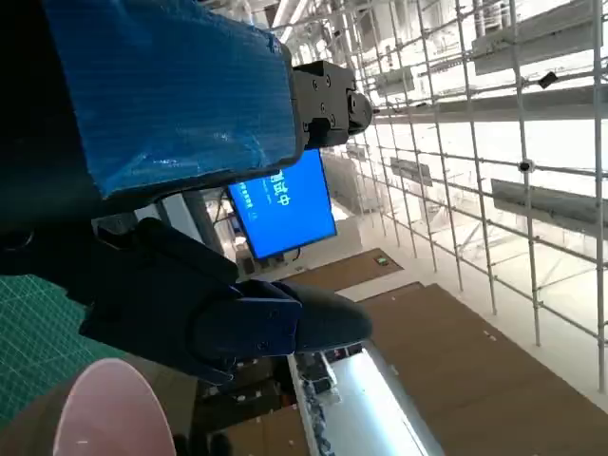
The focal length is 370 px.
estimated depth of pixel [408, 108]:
400 centimetres
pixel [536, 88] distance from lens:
247 centimetres
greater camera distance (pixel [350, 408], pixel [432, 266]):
pixel [432, 266]
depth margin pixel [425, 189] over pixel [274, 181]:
287 centimetres
